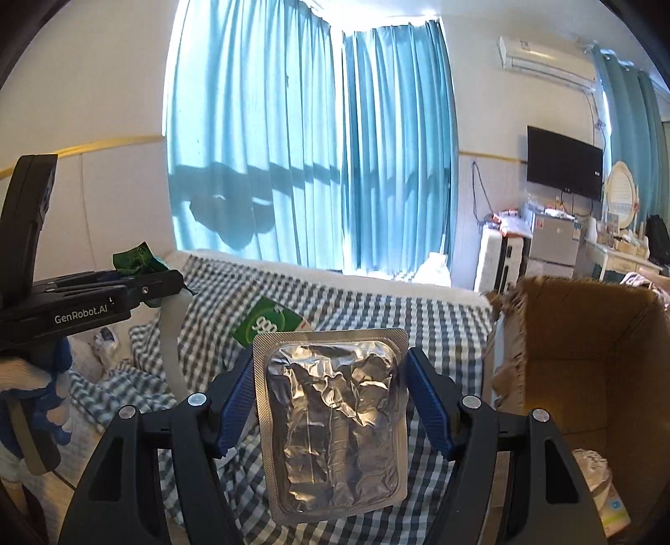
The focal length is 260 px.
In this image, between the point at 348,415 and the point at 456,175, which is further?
the point at 456,175

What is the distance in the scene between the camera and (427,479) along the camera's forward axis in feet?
0.670

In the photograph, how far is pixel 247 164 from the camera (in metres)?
1.073

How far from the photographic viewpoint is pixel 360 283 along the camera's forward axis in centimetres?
54.1

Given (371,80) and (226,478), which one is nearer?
(226,478)

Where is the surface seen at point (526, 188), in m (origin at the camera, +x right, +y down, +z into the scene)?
(1.448, -0.704, 1.454)

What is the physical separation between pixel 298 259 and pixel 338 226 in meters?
0.759

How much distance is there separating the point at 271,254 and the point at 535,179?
190.1 cm

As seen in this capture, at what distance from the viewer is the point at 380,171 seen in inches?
79.86

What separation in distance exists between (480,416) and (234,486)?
0.845ft

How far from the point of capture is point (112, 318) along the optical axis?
0.095 m

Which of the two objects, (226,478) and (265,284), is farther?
(265,284)

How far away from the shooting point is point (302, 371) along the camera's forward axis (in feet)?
0.337

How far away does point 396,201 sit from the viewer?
6.778 ft

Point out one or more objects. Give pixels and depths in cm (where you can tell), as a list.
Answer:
- green box (268, 323): 32.2 cm
- open cardboard box (586, 348)
- silver blister pack (335, 424): 9.5 cm

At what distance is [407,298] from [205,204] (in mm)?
926

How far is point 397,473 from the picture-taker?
0.089 m

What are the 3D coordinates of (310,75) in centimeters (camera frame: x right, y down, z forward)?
(-15.7, -145.7, 139.9)
